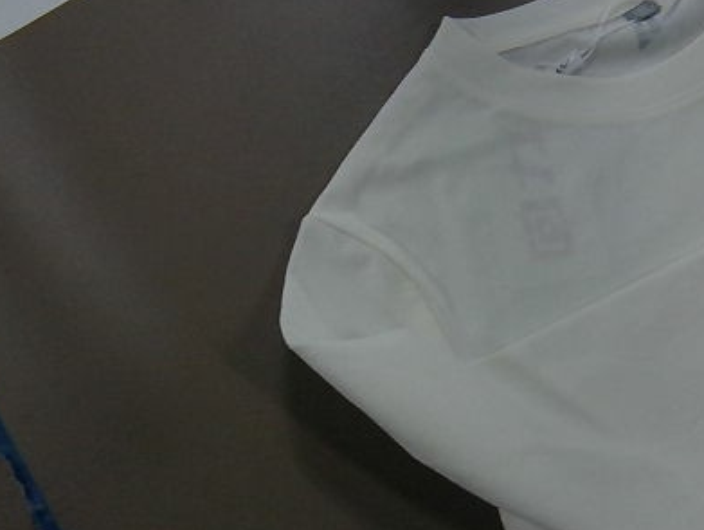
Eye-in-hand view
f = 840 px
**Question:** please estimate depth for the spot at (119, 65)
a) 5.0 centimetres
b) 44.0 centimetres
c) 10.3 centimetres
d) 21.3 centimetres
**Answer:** b

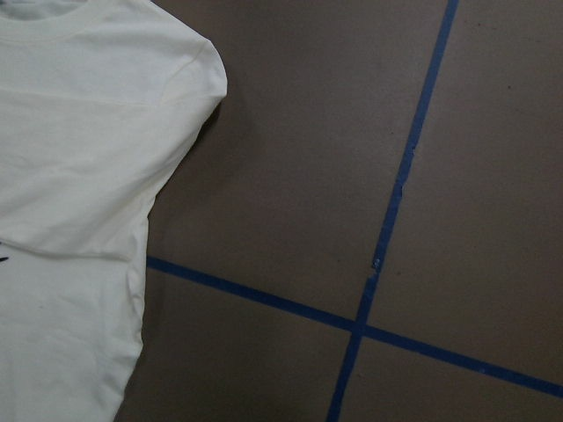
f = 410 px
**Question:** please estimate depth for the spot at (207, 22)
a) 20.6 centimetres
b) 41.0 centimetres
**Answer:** b

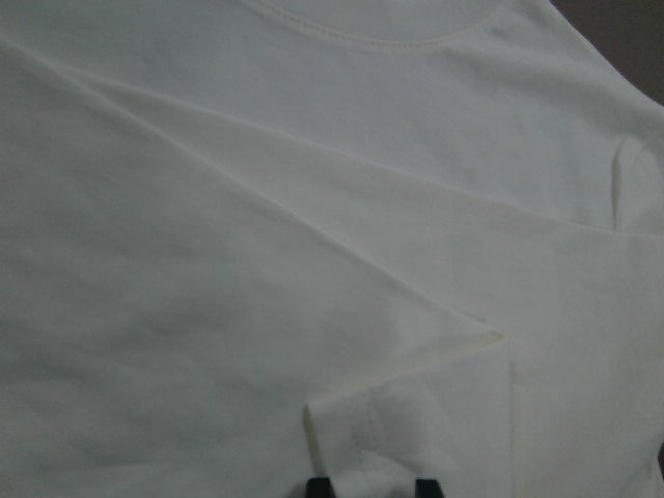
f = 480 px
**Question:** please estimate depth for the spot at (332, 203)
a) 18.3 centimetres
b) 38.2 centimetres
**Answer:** a

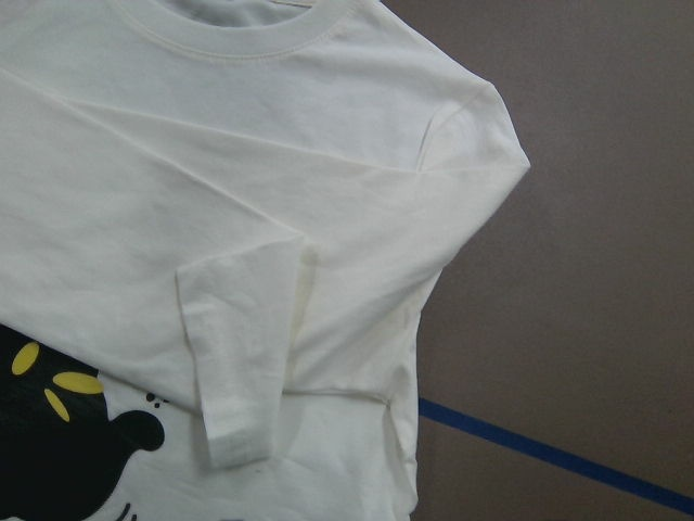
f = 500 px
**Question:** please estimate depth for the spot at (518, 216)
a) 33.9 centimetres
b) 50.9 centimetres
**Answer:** a

